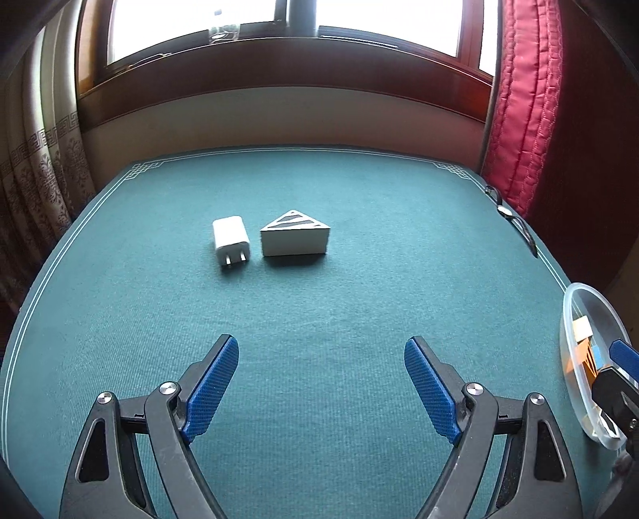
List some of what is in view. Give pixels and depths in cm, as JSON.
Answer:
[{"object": "white charger plug", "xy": [231, 241], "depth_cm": 19.5}, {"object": "white triangular box", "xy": [295, 238], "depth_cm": 20.6}, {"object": "green-covered bench", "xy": [319, 303], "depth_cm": 18.7}]

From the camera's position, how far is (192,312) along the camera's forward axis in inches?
6.68

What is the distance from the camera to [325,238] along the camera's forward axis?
0.694 feet

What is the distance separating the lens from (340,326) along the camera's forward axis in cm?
17.3

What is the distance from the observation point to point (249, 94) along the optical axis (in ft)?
1.25

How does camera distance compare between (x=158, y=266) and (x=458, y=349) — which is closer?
(x=458, y=349)

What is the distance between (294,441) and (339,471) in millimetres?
32

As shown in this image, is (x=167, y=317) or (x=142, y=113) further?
(x=142, y=113)

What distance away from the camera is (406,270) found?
0.22 m

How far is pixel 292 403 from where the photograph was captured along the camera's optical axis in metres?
0.13

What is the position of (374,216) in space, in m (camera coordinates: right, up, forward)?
(0.064, 0.063, 0.275)

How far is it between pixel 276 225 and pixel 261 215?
7.0 centimetres

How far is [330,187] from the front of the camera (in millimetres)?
315

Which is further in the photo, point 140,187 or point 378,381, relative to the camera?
point 140,187

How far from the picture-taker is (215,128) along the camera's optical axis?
418 millimetres

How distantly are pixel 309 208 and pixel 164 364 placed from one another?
21.7 centimetres

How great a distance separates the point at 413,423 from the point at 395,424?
12mm

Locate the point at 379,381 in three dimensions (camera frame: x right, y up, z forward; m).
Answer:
(0.039, -0.072, 0.145)
